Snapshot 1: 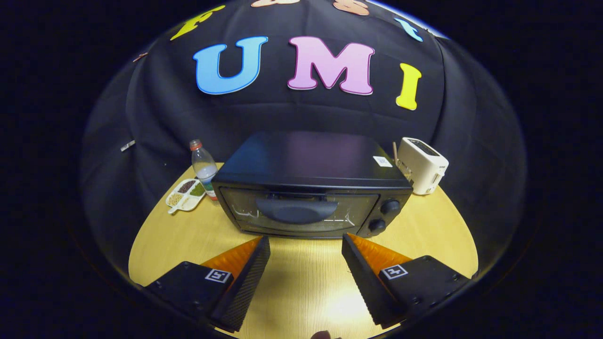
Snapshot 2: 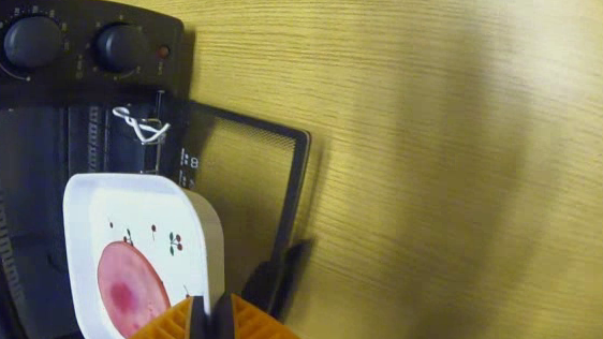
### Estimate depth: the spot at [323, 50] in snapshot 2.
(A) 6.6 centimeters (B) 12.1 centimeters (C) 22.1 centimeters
C

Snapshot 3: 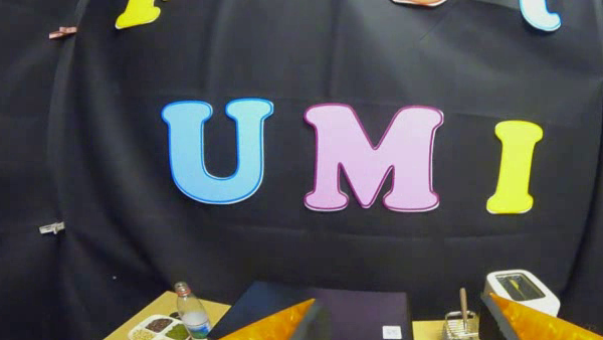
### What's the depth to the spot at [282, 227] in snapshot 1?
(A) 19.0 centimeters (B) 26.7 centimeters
B

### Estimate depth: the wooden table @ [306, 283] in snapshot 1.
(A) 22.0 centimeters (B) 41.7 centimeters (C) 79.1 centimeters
A

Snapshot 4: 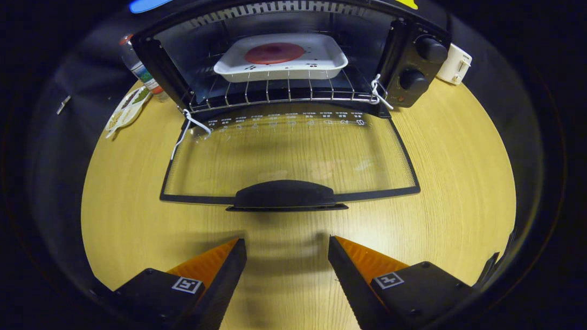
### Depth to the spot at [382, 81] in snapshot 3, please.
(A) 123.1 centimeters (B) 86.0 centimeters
B

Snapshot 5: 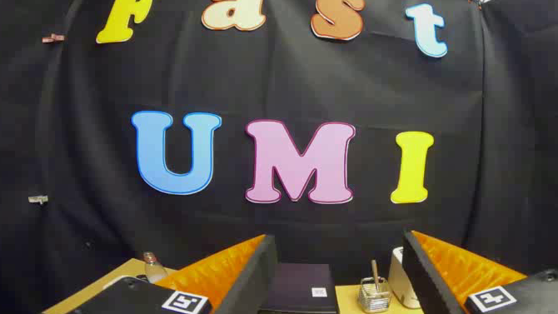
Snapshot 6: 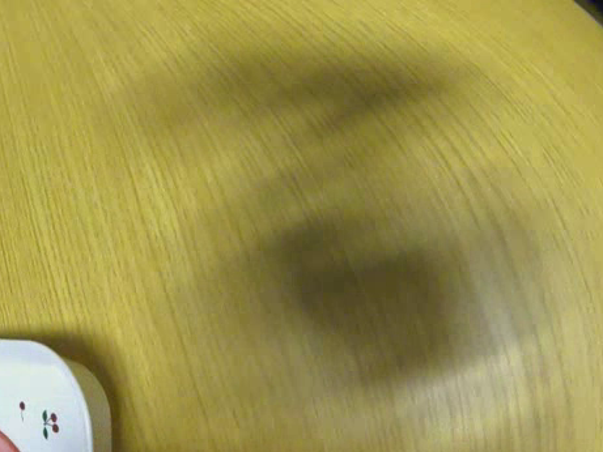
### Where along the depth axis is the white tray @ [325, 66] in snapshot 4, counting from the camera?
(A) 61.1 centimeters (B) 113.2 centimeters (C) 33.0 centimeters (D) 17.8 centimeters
D

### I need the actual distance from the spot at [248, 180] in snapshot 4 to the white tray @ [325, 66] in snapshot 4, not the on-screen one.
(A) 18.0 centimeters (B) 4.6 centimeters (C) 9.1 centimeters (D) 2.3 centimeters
A

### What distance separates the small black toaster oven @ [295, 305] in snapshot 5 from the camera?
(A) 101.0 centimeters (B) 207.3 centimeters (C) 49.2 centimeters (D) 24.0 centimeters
C

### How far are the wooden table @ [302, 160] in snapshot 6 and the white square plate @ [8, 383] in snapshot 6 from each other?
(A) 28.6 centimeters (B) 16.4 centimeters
B

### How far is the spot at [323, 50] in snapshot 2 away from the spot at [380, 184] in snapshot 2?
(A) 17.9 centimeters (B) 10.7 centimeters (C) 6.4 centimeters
B

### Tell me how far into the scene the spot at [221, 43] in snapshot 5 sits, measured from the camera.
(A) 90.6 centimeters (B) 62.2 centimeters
A

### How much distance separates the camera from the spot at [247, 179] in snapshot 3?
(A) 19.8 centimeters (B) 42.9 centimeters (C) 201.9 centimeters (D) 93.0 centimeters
D

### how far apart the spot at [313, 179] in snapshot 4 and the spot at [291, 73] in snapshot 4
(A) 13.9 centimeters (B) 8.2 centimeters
A

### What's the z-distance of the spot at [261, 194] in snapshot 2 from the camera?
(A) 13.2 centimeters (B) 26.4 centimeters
B

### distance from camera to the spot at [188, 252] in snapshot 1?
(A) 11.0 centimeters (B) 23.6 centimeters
B

